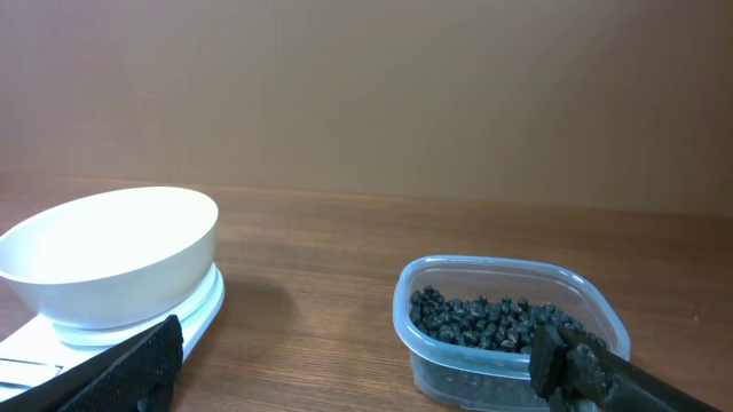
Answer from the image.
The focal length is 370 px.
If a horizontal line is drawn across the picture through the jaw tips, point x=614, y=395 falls below it.
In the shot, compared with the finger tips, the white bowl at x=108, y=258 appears higher.
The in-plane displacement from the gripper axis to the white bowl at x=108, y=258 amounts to 10 inches to the left and 5 inches down.
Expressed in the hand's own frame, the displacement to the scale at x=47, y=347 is 10 inches to the left, 6 inches down and 6 inches forward.
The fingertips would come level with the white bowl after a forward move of 10 inches.
